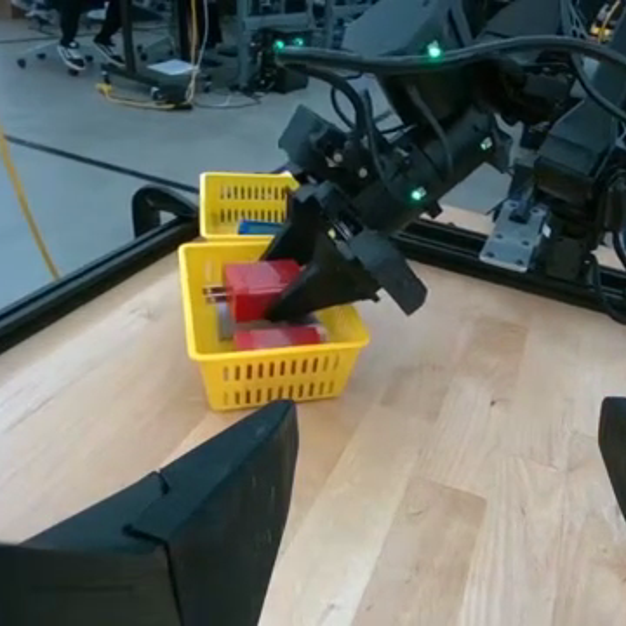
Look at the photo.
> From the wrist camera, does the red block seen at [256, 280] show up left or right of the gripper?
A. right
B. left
B
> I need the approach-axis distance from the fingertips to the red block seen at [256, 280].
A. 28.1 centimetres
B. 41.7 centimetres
A
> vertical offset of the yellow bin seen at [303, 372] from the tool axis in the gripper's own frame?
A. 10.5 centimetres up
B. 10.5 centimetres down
B
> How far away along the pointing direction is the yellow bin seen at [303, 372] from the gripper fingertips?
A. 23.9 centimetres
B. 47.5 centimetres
A
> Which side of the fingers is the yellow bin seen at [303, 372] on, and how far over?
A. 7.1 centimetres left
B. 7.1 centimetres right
A
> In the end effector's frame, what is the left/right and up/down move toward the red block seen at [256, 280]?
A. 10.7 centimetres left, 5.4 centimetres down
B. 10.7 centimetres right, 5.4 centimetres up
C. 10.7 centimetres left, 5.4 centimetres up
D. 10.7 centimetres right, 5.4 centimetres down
A
